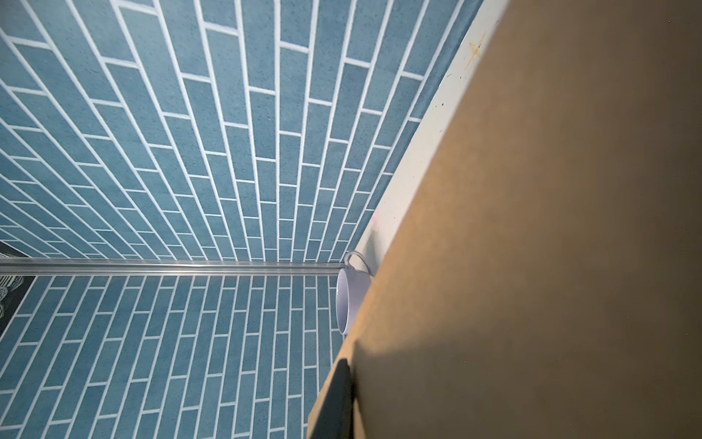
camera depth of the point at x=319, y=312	800 millimeters
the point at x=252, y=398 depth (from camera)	648 millimeters
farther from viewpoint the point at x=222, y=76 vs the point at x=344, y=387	The point at x=222, y=76
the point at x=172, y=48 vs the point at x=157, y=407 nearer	The point at x=172, y=48
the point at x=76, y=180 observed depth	460 millimeters
